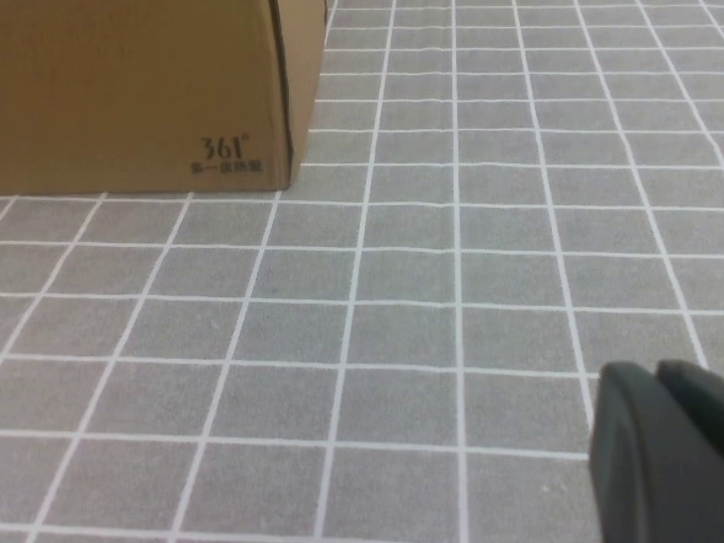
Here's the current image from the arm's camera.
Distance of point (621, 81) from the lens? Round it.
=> 0.48 meters
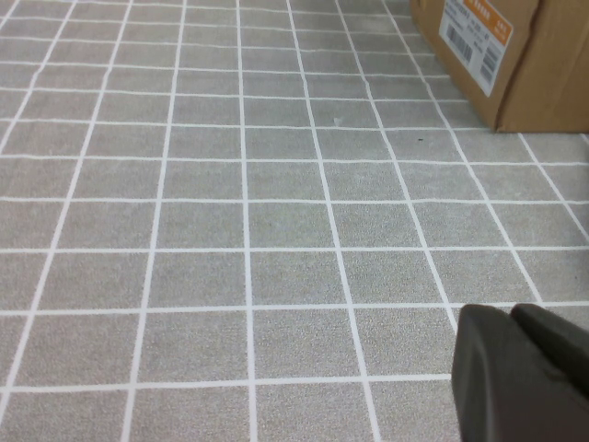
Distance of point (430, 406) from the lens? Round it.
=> 0.24 meters
